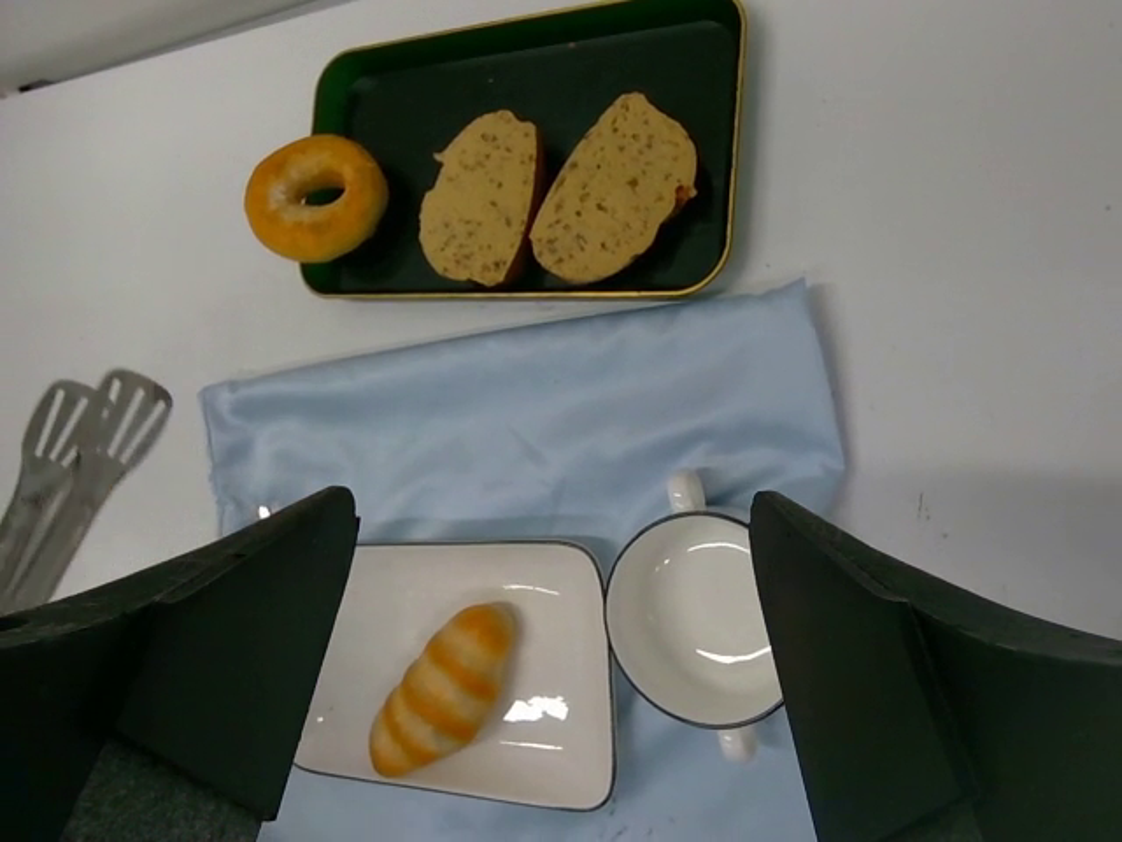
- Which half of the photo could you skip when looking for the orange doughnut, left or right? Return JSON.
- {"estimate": "right"}
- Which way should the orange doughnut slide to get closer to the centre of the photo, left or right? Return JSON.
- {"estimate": "right"}
